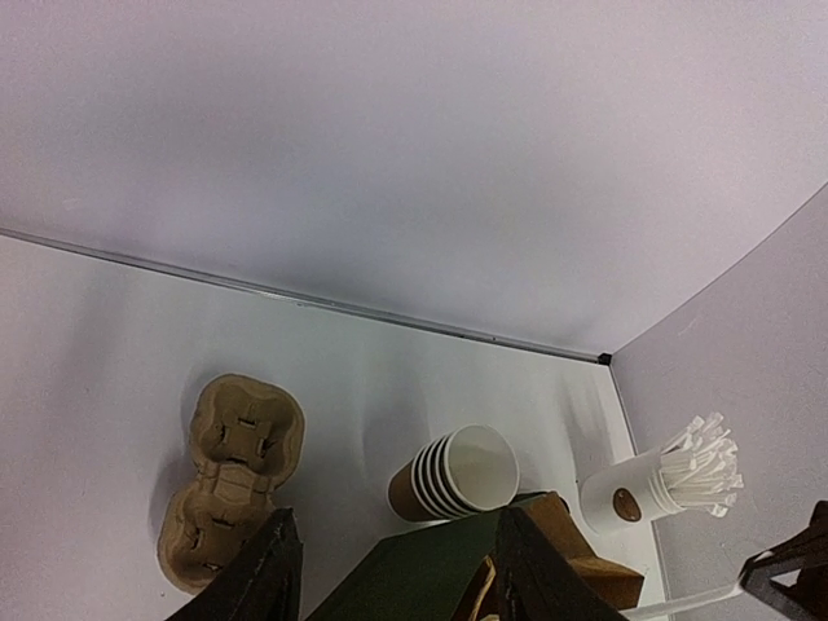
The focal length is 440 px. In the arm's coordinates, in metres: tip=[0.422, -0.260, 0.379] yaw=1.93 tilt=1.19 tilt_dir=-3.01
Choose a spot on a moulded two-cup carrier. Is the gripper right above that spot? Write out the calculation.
Moulded two-cup carrier: pixel (249, 423)
Spot straight below the gripper: (212, 572)
Offset right in the picture ≈ 0.010 m
Offset up in the picture ≈ 0.155 m
Picture right, in the arm's axes = (cos(yaw), sin(yaw)) = (cos(1.93), sin(1.93)) = (-0.352, 0.936)
Picture up, in the arm's axes = (-sin(yaw), cos(yaw)) = (-0.936, -0.352)
Move = offset right × picture right + offset up × picture up = 0.010 × (-0.352, 0.936) + 0.155 × (-0.936, -0.352) = (-0.149, -0.045) m
Goal = tip + move = (0.422, -0.260) + (-0.149, -0.045) = (0.273, -0.305) m
Distance to move = √((-0.149)² + (-0.045)²) = 0.156 m
Lined up (within 0.02 m)? 0.156 ≥ 0.02, so no
